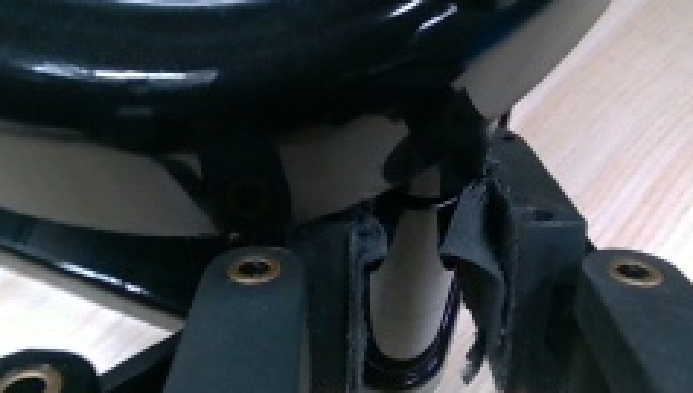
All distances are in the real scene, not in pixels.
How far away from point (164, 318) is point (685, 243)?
5.07 inches

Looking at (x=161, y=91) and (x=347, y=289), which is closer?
(x=161, y=91)

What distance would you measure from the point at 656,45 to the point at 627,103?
0.095ft

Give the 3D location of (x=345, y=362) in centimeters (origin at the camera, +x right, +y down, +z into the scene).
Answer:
(0.0, 2.1, 8.3)

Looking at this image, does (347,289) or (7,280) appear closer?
(347,289)

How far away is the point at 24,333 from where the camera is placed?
0.498 ft

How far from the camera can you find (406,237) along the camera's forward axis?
0.298 feet

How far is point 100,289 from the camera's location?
0.14 metres

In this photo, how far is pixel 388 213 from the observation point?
88 millimetres

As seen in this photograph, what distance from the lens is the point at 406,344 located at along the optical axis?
11.3cm

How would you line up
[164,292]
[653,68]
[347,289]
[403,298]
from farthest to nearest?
[653,68] → [164,292] → [403,298] → [347,289]

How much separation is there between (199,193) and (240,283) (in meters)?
0.01

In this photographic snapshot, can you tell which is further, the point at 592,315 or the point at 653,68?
the point at 653,68

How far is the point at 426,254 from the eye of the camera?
9.4 cm

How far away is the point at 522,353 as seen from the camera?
8.1 cm

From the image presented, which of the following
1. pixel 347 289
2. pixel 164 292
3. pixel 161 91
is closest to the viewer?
pixel 161 91

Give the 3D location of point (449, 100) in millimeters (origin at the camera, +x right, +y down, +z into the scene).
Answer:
(10, -10, 62)

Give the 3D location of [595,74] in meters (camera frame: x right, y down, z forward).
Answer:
(0.077, -0.038, 0.192)

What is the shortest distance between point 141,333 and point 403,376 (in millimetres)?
59

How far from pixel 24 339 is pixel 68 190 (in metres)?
0.10

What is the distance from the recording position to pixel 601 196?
0.17 meters

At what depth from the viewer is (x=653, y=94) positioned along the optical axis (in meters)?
0.19

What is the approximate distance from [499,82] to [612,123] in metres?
0.13
